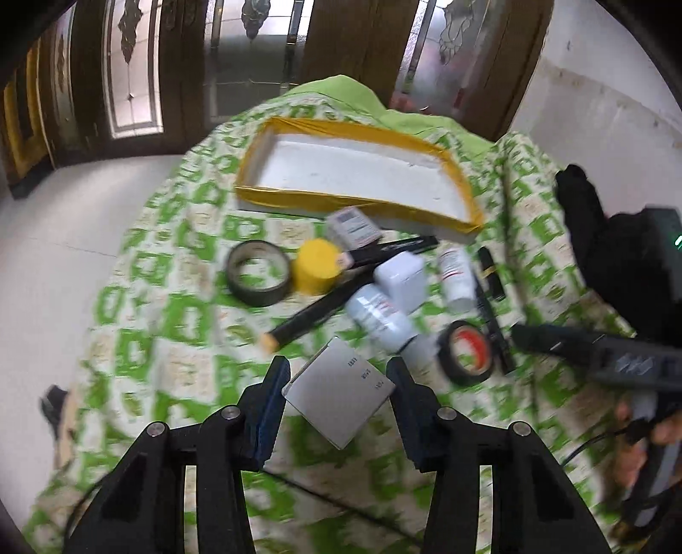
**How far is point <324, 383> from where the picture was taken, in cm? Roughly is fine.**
9

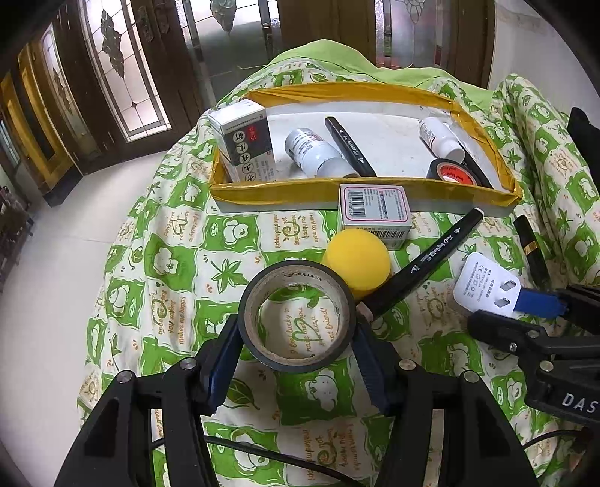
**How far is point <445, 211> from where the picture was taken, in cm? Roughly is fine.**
17

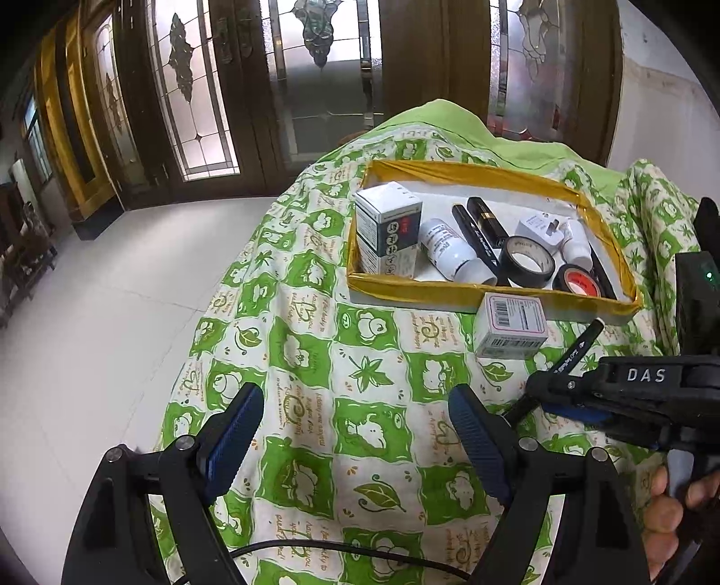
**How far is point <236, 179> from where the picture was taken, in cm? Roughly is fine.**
135

